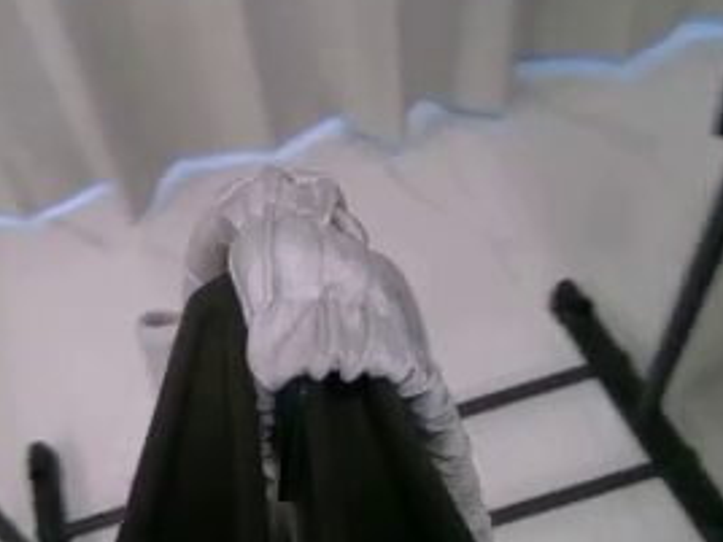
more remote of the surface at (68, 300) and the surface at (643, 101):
The surface at (643, 101).
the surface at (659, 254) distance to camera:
4 ft.
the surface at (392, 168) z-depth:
5 ft.
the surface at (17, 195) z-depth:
4 ft.
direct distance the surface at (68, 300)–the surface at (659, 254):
3 ft.
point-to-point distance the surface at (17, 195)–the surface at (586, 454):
3 ft.
